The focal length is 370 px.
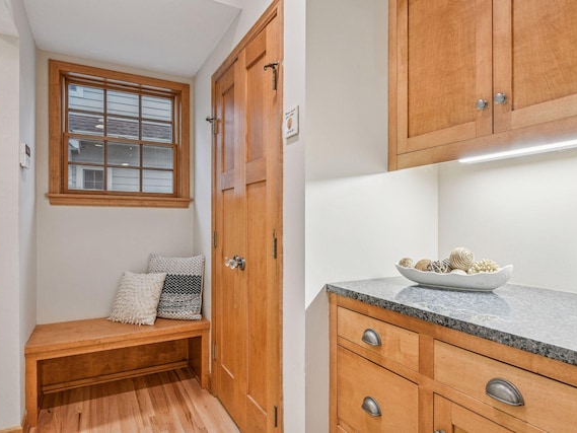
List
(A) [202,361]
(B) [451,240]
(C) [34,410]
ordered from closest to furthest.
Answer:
(B) [451,240] < (C) [34,410] < (A) [202,361]

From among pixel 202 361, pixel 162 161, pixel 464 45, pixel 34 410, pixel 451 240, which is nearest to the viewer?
pixel 464 45

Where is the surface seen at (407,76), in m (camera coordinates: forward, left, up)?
(1.48, -0.47, 0.56)

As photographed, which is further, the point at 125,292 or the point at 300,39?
the point at 125,292

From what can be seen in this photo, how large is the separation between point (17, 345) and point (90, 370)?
850mm

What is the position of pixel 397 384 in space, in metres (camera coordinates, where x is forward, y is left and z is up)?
(1.12, -0.33, -0.50)

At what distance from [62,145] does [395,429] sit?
2.89 meters

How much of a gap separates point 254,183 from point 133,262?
5.24 feet

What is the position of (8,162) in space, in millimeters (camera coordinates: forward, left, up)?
(2016, 1485, 285)

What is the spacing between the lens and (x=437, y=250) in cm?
173

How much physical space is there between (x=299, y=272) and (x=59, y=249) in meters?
2.17

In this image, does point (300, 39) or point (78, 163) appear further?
point (78, 163)

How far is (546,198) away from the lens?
1.32 m

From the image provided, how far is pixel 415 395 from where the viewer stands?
1.05 m

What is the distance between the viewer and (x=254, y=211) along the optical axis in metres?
1.96

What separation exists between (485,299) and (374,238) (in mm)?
500

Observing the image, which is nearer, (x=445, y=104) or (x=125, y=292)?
(x=445, y=104)

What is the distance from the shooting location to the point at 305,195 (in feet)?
4.66

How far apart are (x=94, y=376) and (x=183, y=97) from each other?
90.1 inches

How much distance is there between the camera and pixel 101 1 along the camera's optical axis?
2.10 metres

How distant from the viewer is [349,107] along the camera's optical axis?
1.49 metres

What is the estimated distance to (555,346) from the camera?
0.71 meters

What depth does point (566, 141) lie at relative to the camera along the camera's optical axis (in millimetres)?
1027
